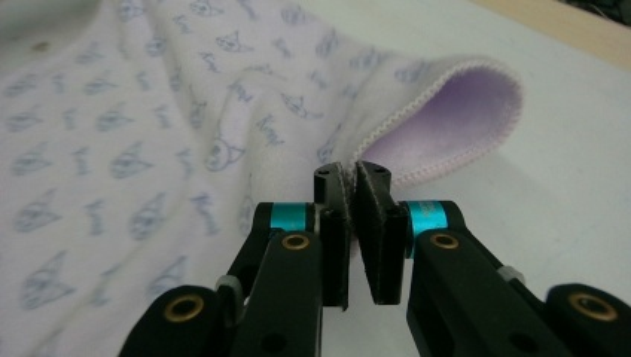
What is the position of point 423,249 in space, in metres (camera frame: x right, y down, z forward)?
(0.023, 0.015, 0.068)

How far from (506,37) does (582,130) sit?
0.303ft

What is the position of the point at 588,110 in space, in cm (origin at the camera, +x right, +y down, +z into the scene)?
(16.1, -4.0, 18.9)

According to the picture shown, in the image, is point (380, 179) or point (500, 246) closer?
point (380, 179)

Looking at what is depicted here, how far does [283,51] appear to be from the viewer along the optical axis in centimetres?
25.6

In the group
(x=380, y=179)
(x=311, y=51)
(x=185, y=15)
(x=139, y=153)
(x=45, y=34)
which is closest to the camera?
(x=380, y=179)

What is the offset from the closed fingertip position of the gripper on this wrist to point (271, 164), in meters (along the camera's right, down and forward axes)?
(-0.033, -0.014, 0.068)

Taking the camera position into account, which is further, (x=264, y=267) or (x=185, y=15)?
(x=185, y=15)

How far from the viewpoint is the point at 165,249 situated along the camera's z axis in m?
0.172

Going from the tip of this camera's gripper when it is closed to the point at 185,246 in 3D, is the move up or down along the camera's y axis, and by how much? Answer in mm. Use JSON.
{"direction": "down", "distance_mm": 30}

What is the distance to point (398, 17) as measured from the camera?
268 mm

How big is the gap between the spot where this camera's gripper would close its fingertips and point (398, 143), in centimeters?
6.5

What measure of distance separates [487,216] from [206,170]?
0.527 feet

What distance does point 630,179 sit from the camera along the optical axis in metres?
0.163

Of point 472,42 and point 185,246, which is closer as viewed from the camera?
point 185,246

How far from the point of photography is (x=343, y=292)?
0.084 m

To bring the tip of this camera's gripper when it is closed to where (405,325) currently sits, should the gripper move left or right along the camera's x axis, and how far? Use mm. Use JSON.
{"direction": "right", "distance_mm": 30}

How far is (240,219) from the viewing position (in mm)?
175

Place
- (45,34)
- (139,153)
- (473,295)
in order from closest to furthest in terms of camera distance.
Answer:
(473,295)
(139,153)
(45,34)

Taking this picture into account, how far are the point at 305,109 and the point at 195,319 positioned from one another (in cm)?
17.5

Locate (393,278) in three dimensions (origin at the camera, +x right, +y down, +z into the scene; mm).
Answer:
(20, 26, 82)

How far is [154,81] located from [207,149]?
0.337 feet

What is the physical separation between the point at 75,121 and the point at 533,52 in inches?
13.52

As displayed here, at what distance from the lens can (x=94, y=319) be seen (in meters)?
0.153

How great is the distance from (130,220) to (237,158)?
0.233ft

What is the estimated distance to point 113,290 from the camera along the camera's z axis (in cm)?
15.9

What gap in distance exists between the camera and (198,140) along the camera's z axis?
0.713 ft
